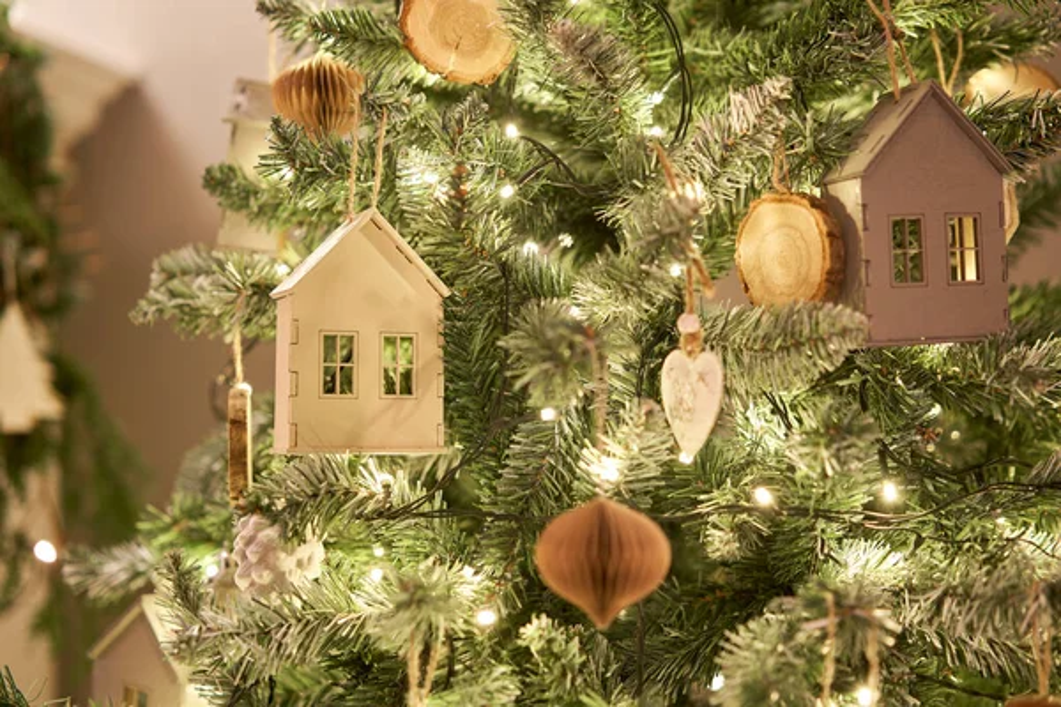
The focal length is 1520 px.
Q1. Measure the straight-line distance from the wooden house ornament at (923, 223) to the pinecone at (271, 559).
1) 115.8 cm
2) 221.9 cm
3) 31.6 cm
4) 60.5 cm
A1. 3)

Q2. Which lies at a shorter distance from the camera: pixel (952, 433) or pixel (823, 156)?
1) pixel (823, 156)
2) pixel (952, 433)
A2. 1)

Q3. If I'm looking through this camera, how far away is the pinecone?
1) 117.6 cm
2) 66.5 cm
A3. 2)

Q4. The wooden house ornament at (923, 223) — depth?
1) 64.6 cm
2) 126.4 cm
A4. 1)

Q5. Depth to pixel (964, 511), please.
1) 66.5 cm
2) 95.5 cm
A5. 1)

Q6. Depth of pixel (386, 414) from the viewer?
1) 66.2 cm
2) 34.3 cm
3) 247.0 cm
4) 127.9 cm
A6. 1)

